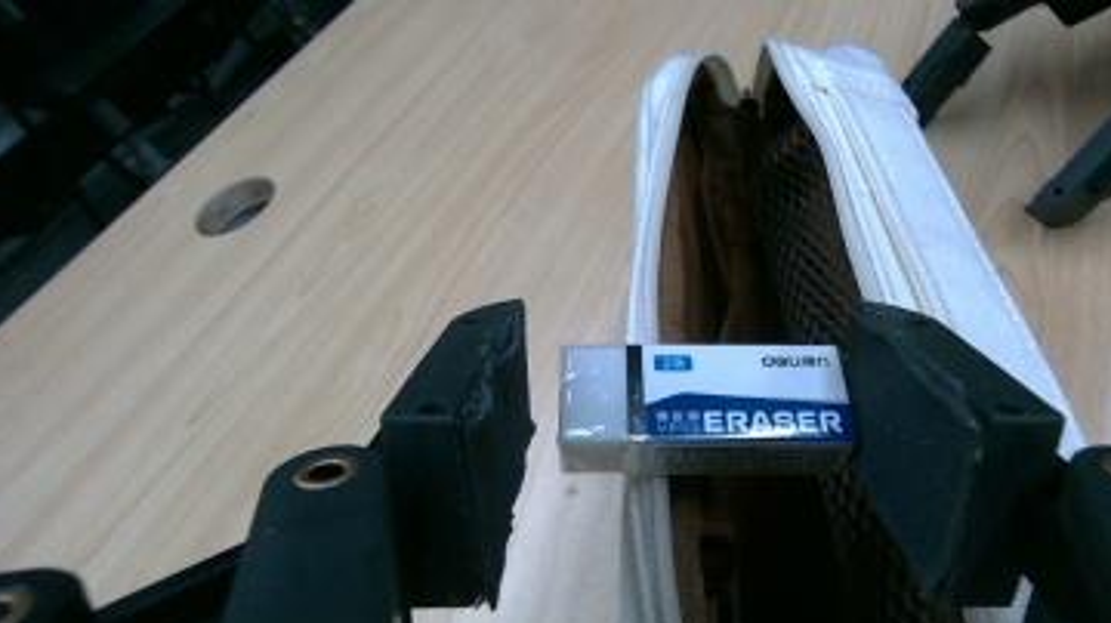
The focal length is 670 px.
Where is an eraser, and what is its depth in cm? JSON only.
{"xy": [677, 408], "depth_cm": 9.9}
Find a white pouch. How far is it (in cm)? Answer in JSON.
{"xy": [736, 266], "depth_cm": 18.4}
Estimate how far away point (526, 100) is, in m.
0.380
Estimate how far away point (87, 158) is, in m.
1.535
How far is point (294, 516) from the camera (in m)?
0.066
